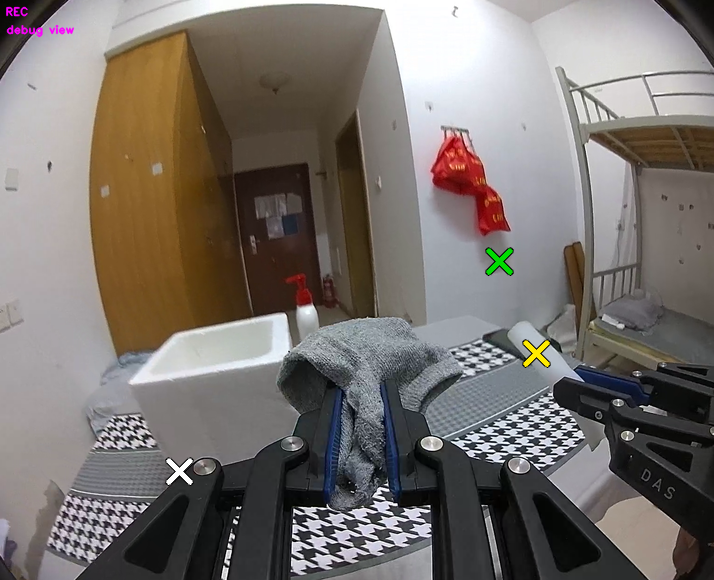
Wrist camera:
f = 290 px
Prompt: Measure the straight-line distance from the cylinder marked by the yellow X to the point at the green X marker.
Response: 1.718 metres

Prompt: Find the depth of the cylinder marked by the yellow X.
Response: 0.160 metres

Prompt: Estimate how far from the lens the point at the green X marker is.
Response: 1.672 metres

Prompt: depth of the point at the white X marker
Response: 0.233 metres

